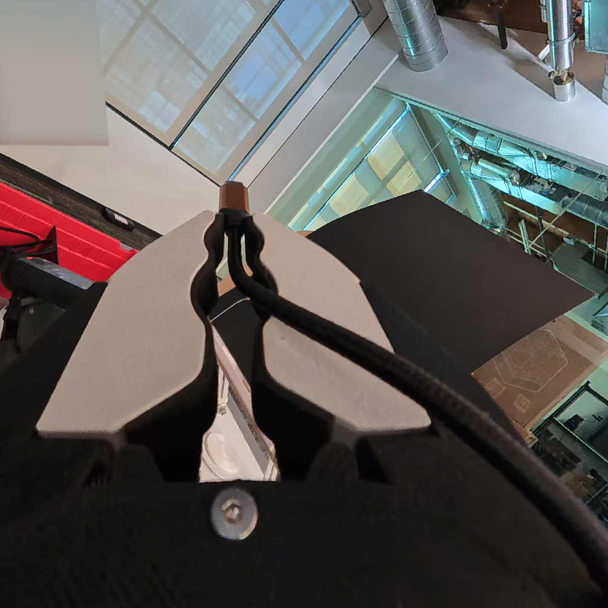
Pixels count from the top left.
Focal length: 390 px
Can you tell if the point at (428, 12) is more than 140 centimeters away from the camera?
yes
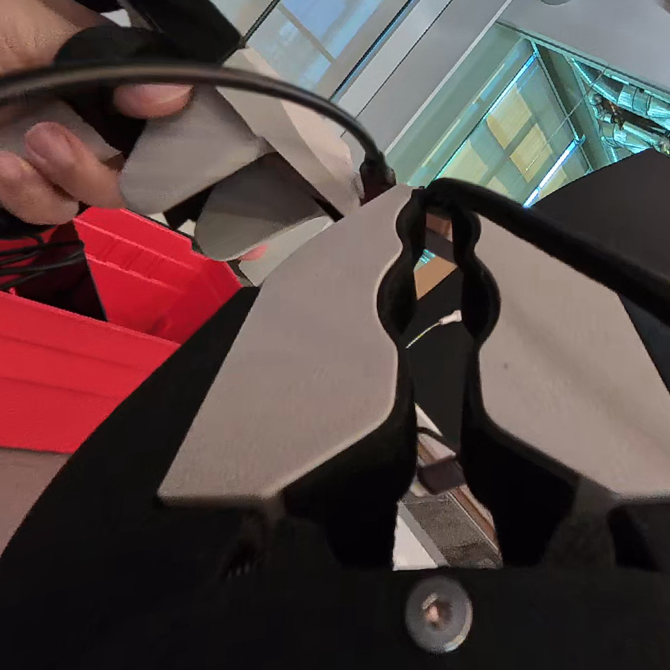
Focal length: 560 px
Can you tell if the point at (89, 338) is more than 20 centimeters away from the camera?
yes
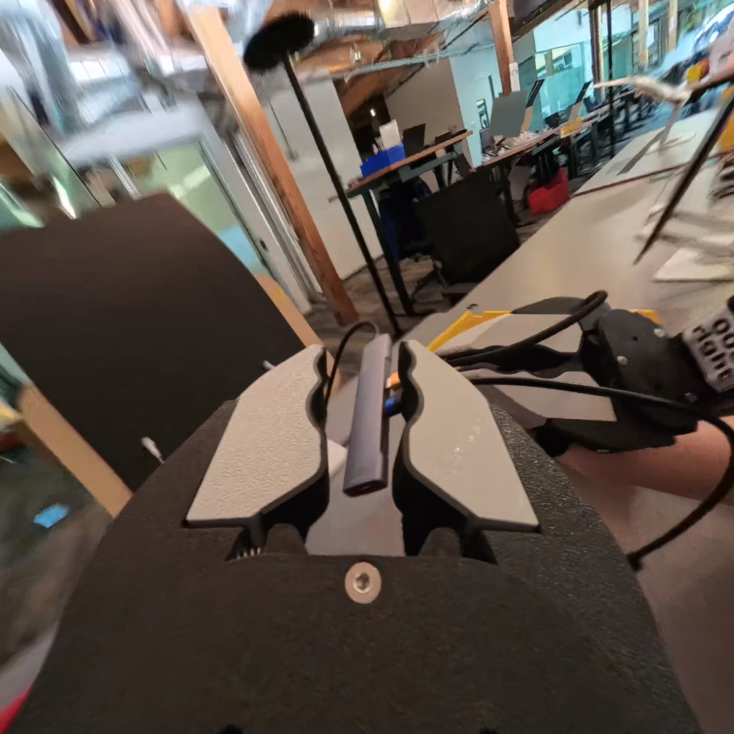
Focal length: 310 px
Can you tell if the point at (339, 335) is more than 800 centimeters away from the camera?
no
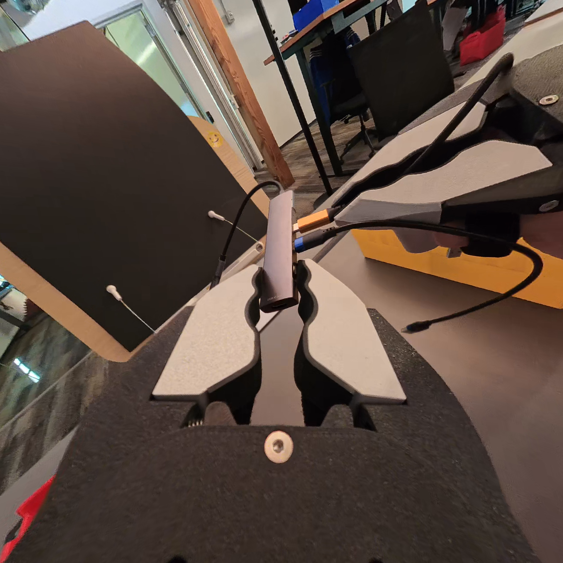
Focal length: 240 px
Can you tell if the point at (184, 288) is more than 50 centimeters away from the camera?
no
